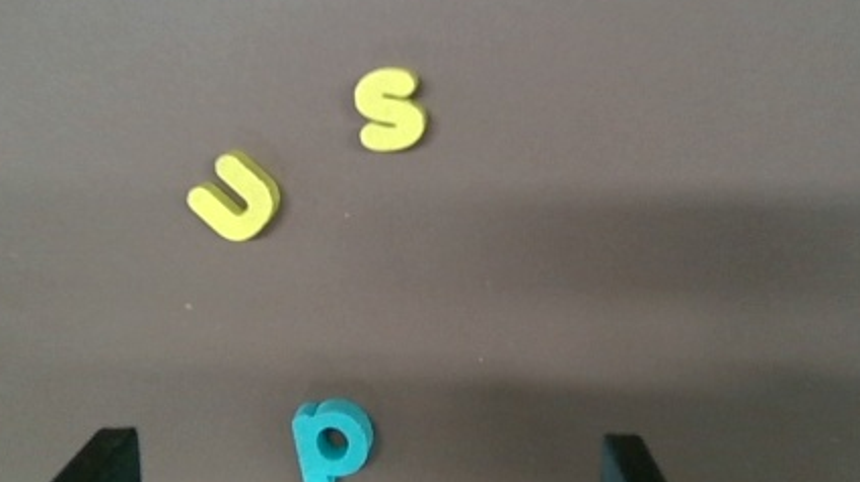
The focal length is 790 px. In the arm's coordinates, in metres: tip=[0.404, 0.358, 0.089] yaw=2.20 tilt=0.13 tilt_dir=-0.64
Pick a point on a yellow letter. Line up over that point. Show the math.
Yellow letter: at (398, 122)
Spot straight below the gripper: (428, 306)
Offset right in the picture ≈ -0.007 m
Offset up in the picture ≈ 0.062 m
Picture right, in the arm's axes = (cos(yaw), sin(yaw)) = (cos(2.20), sin(2.20)) = (-0.589, 0.808)
Picture up, in the arm's axes = (-sin(yaw), cos(yaw)) = (-0.808, -0.589)
Move = offset right * picture right + offset up * picture up = -0.007 * (-0.589, 0.808) + 0.062 * (-0.808, -0.589) = (-0.046, -0.042) m
New position = tip + move = (0.404, 0.358) + (-0.046, -0.042) = (0.358, 0.316) m
Distance to move = sqrt((-0.046)^2 + (-0.042)^2) = 0.062 m
Lined up already (within 0.02 m)? 0.062 >= 0.02, so no
